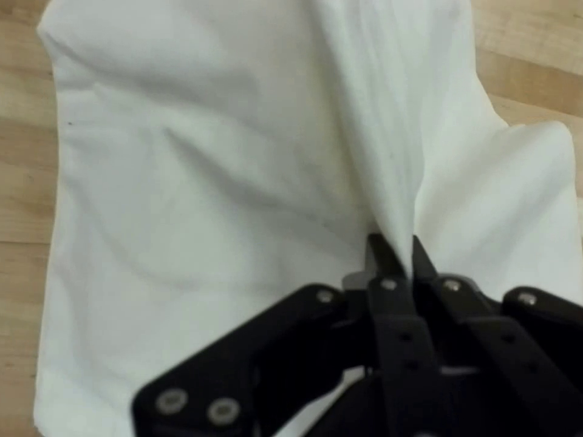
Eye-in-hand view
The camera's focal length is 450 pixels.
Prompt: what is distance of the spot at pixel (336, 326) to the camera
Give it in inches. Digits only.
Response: 4.6

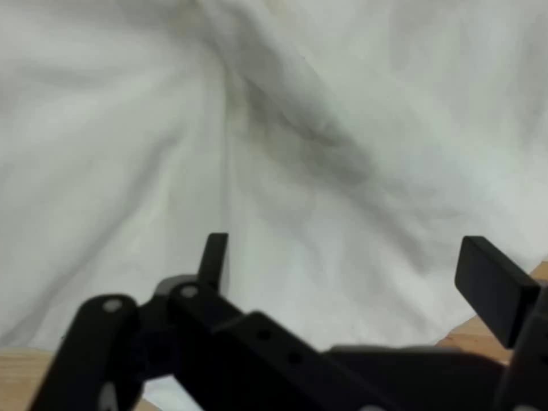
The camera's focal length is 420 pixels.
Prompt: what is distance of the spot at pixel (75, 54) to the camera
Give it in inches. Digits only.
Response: 7.5

